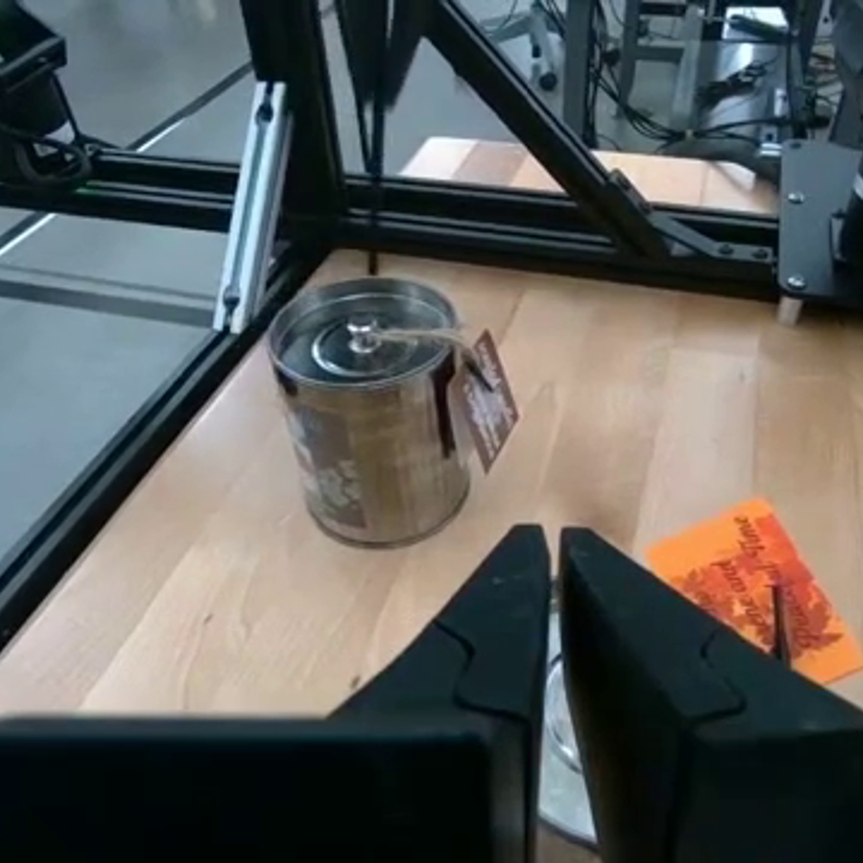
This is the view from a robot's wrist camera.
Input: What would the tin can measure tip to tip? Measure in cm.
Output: about 11.2 centimetres
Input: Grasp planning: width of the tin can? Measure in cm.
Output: about 6.3 centimetres
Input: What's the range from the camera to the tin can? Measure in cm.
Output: about 29.5 centimetres
